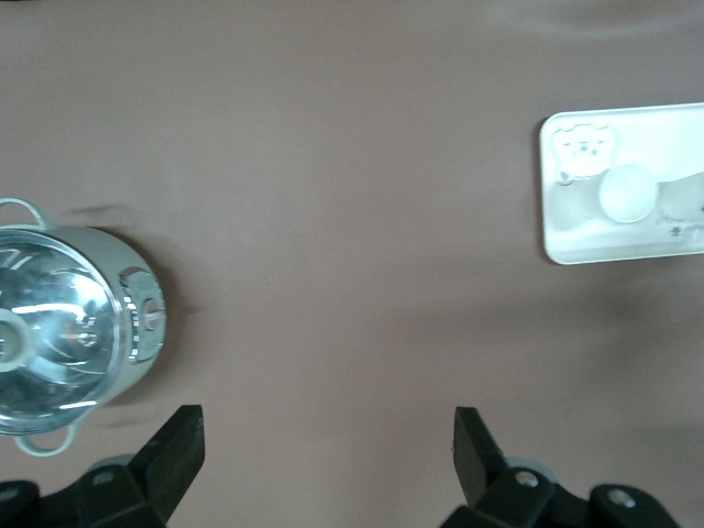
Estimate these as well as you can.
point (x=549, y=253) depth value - 63.2 centimeters
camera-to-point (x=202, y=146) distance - 61.0 centimeters
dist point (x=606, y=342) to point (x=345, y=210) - 44.9 centimeters
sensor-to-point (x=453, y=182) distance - 62.6 centimeters
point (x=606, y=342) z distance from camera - 65.3 centimeters
